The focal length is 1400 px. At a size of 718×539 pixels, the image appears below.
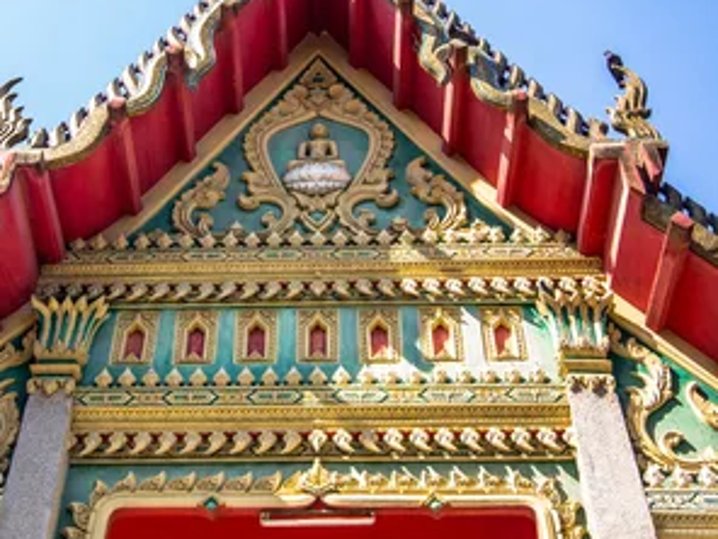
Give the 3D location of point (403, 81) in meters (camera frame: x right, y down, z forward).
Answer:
(0.30, -1.27, 9.43)

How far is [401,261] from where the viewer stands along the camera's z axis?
8372mm

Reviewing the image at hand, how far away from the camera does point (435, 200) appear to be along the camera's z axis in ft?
29.2

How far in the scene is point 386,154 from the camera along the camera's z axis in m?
9.27

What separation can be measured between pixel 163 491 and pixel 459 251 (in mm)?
2407

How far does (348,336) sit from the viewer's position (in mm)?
7951

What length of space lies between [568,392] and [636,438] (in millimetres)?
427

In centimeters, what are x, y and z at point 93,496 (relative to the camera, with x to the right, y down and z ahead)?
(-134, 114, 712)

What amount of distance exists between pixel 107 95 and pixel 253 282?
146 cm

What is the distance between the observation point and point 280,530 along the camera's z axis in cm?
725

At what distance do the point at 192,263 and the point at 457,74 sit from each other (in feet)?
6.70

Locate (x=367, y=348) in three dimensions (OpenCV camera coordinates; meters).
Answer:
(0.05, 0.44, 7.87)

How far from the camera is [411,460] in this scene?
7289mm

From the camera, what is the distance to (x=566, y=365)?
7.67 metres

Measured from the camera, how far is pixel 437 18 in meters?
9.07

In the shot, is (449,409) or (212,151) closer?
(449,409)

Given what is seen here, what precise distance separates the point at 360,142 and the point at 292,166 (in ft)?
1.74

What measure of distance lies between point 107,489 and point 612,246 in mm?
3169

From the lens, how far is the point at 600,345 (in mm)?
7777

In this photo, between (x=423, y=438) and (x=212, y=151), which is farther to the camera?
(x=212, y=151)
